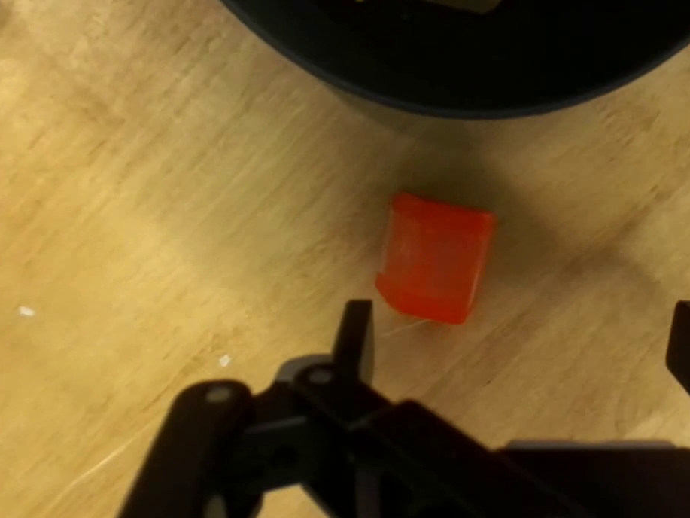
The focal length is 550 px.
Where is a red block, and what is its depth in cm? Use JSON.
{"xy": [441, 232], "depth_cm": 18.1}
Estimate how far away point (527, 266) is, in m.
0.219
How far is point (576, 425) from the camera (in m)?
0.237
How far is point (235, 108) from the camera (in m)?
0.199
